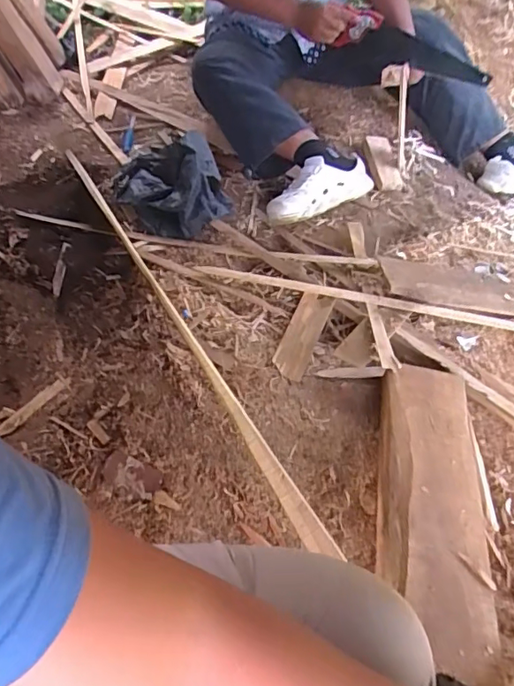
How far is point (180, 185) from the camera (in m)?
1.069
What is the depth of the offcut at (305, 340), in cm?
92.7
